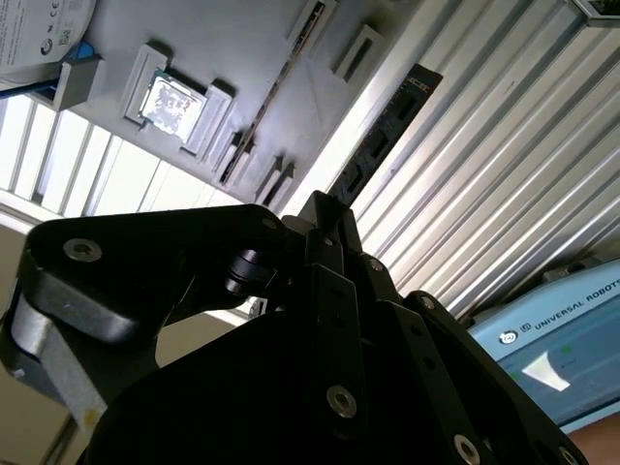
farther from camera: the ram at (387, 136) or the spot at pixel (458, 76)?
the spot at pixel (458, 76)
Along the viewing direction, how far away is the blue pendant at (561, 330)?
about 14 inches
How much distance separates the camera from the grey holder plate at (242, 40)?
about 10 inches
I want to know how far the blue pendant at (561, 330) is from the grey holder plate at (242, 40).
about 14 inches
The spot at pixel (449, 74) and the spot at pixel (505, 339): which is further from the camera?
the spot at pixel (505, 339)
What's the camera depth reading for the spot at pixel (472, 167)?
about 12 inches
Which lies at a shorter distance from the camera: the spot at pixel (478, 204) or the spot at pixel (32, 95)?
the spot at pixel (32, 95)
